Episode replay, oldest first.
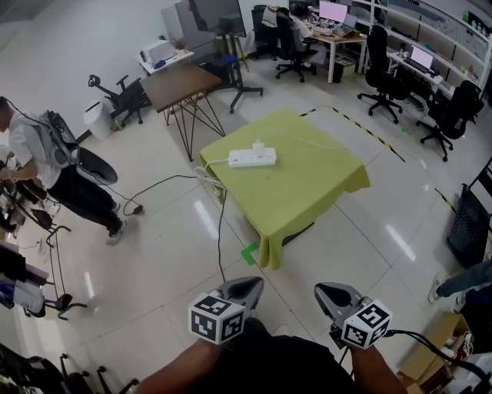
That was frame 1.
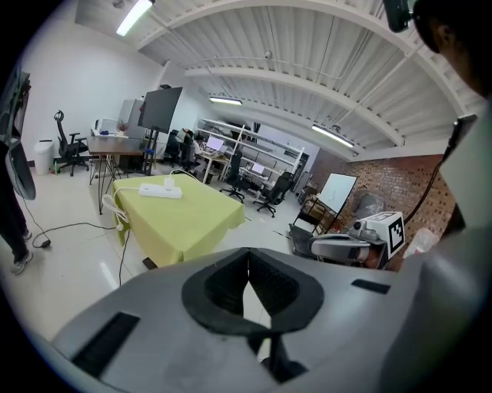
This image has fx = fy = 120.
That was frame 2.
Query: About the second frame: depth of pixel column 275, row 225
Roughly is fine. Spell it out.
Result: eight feet
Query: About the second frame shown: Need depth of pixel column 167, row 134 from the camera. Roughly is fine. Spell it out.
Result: ten feet
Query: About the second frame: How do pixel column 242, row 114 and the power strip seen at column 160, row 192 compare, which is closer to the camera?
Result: the power strip seen at column 160, row 192
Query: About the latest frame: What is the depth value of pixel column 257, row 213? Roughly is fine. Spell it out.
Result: nine feet
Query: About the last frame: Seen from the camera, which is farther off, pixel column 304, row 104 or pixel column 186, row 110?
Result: pixel column 186, row 110
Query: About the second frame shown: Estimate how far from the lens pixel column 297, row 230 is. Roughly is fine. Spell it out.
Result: seven feet
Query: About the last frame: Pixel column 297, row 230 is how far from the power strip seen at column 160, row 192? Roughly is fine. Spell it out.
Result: eight feet
